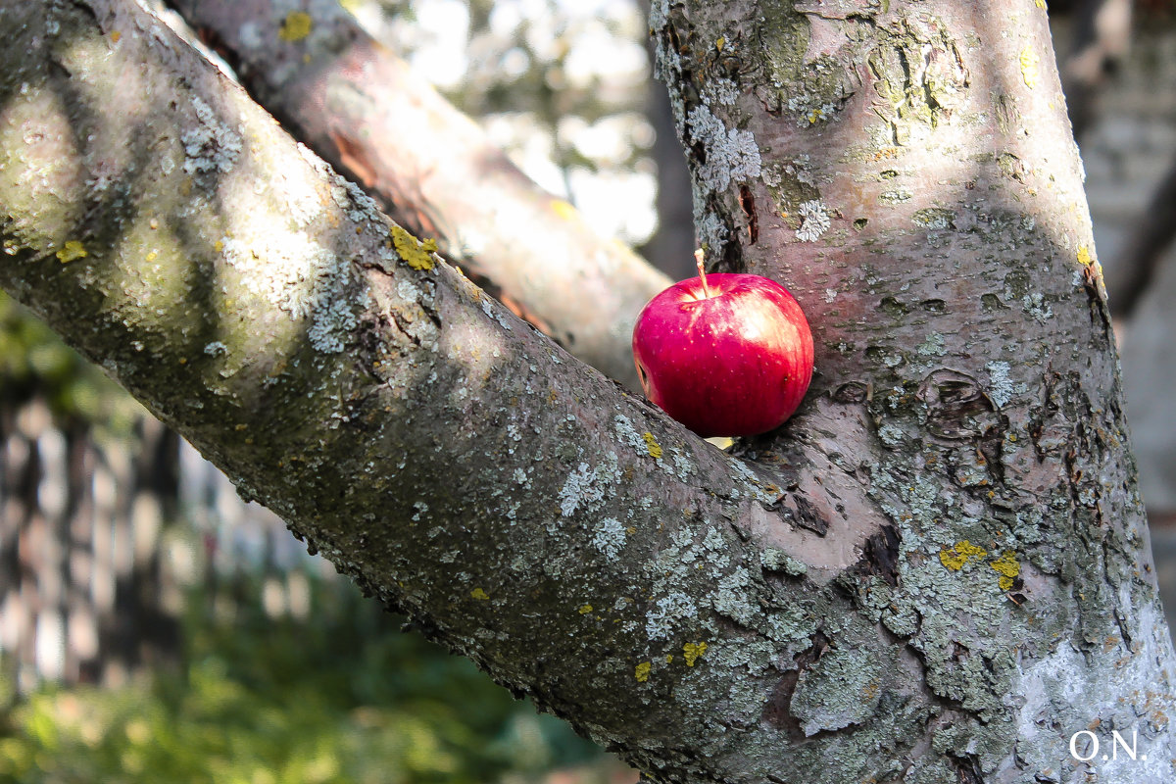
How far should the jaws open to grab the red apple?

about 0.070 m

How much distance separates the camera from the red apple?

about 0.451 m

